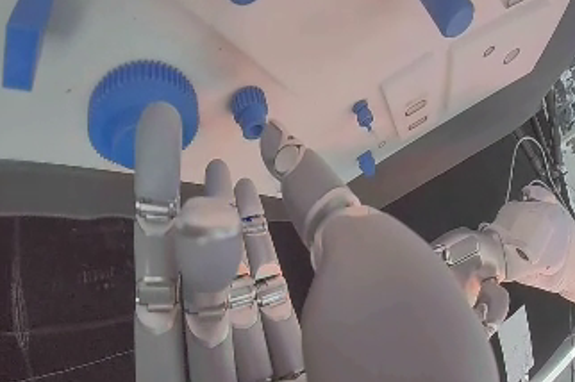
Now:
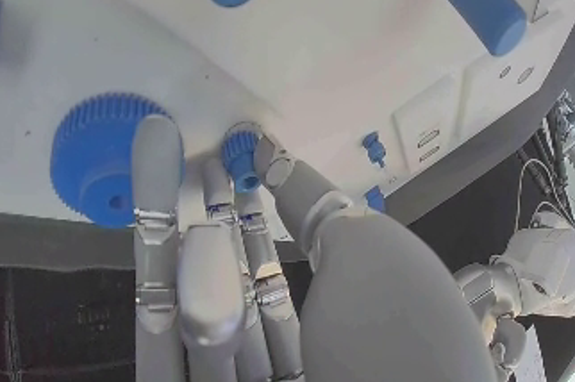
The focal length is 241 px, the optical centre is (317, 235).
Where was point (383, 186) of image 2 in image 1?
[374, 151]
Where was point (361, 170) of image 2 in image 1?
[352, 134]
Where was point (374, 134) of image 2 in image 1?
[363, 102]
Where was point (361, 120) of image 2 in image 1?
[351, 89]
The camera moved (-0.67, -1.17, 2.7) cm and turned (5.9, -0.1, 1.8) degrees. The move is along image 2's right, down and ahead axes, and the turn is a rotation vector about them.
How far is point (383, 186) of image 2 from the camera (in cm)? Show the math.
Match in image 1: (374, 151)
Lens distortion: too large to triangulate
Depth ≈ 30.6 cm
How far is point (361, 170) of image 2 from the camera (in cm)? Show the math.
Match in image 1: (352, 134)
Lens distortion: too large to triangulate
Depth ≈ 23.8 cm
